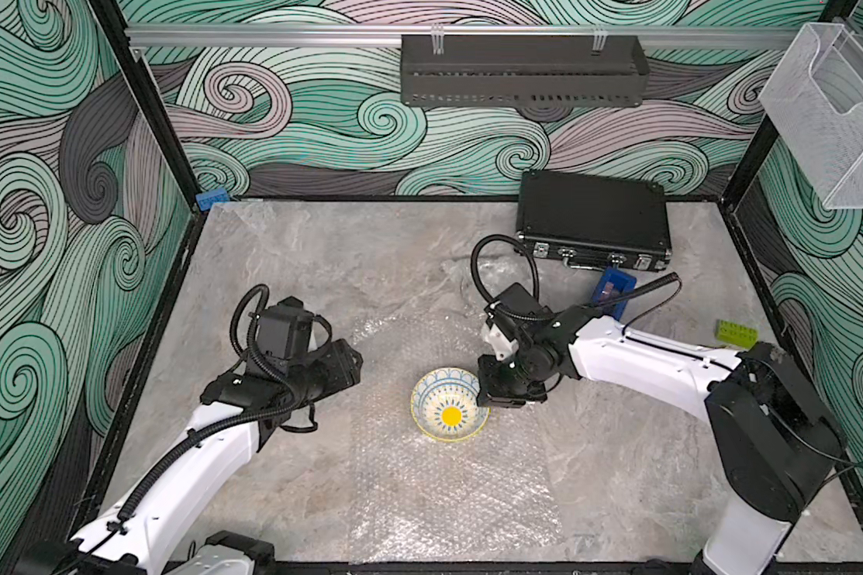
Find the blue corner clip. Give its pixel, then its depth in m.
(205, 201), 1.244 m
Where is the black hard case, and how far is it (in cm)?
(587, 216), 115.8 cm
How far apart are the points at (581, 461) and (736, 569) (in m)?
0.281
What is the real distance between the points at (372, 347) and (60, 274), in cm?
49.5
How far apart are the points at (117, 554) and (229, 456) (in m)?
0.130
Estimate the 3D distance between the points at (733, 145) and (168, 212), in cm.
119.0
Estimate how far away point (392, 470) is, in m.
0.861
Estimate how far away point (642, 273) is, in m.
1.102
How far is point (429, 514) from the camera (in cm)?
81.5
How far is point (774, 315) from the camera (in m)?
1.115
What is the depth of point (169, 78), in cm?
106.0
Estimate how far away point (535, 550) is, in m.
0.792
